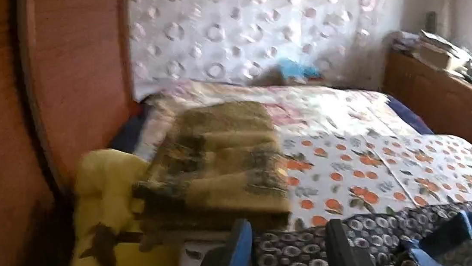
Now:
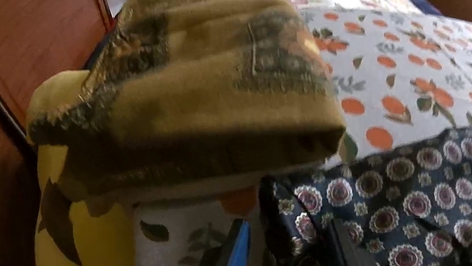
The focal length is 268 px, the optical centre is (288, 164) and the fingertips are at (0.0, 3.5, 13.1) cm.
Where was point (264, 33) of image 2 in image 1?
[259, 162]
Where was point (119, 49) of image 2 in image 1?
[174, 154]
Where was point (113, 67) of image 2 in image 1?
[171, 165]
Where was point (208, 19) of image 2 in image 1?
[228, 146]
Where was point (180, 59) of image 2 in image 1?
[213, 169]
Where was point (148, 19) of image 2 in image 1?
[191, 137]
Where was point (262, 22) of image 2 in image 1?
[259, 154]
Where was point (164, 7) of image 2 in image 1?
[201, 130]
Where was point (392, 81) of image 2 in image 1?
[336, 189]
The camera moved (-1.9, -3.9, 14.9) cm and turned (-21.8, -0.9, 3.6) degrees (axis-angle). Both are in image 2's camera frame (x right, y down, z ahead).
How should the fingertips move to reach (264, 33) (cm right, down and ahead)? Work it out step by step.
Same point in image 1: (259, 162)
Lens distortion: too large to triangulate
Estimated depth ≈ 15.3 cm
Right of the camera ≈ -1.5 cm
Down from the camera ≈ -8.1 cm
From the fingertips = (right, down, depth) − fingertips = (-1.5, -8.1, 15.3) − (0.0, 3.5, 13.1) = (-1.5, -11.6, 2.2) cm
Between the fingers? no
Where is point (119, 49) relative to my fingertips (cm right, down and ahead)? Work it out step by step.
Same point in image 1: (174, 154)
Lens distortion: too large to triangulate
Estimated depth ≈ 17.7 cm
Right of the camera ≈ -14.2 cm
Down from the camera ≈ -9.6 cm
From the fingertips = (right, down, depth) − fingertips = (-14.2, -9.6, 17.7) − (0.0, 3.5, 13.1) = (-14.2, -13.1, 4.6) cm
Between the fingers? no
